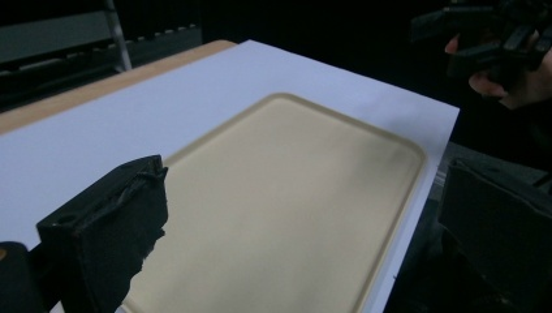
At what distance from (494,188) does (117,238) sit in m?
0.093

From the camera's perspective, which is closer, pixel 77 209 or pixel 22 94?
pixel 77 209

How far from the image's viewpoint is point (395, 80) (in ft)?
3.358

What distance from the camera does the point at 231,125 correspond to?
42.0 cm

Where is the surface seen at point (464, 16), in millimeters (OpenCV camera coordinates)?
(209, -156, 311)

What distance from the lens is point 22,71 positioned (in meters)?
1.765

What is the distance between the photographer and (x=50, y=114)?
0.450m

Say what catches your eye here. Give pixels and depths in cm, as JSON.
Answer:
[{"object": "tray", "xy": [280, 196], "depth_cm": 32.8}]

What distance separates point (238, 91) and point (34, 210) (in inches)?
13.20

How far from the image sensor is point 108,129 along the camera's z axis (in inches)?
15.84

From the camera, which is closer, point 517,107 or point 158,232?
point 158,232

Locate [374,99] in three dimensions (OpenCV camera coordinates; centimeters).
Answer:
(18.1, -10.5, 52.2)

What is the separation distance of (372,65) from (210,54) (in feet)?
2.077

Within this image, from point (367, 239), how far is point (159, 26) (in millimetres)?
2657

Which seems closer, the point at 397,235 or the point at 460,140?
the point at 397,235

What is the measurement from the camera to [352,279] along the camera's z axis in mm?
258

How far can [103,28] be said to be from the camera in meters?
1.643

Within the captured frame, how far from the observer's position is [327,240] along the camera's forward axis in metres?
0.287
